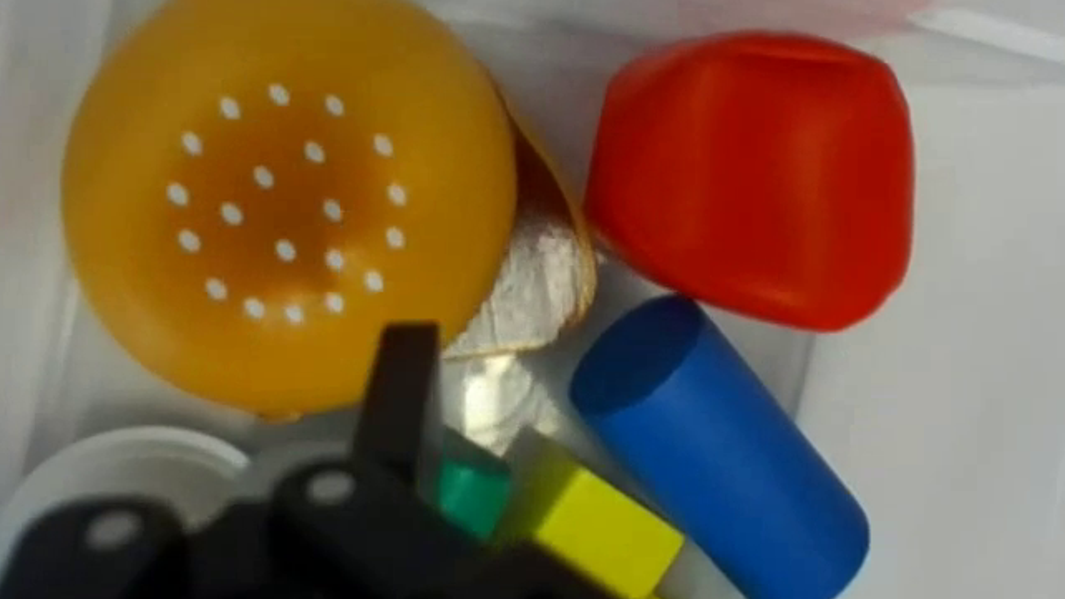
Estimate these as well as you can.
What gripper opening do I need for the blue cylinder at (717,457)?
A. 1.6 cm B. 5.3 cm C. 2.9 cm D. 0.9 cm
C
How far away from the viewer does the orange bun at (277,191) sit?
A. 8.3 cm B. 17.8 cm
B
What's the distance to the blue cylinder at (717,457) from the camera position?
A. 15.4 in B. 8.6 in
B
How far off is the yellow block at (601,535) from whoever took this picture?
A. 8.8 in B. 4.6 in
A
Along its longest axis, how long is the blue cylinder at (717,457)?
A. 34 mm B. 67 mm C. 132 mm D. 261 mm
B
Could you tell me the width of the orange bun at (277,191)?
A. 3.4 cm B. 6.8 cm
B
